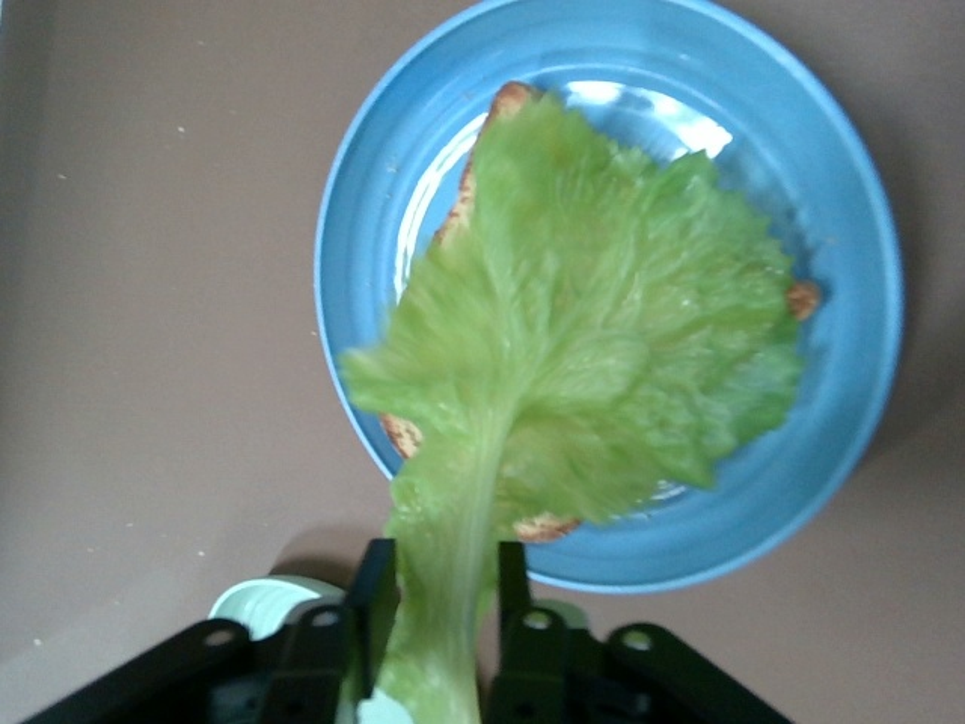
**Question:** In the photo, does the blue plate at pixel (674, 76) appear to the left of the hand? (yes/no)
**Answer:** no

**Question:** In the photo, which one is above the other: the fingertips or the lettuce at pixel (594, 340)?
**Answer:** the lettuce at pixel (594, 340)

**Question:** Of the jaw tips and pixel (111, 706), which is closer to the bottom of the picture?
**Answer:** pixel (111, 706)

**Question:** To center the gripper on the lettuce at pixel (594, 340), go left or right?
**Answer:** right

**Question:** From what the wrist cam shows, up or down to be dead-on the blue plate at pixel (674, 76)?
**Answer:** up

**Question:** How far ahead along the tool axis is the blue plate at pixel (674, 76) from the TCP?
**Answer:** 2.6 cm

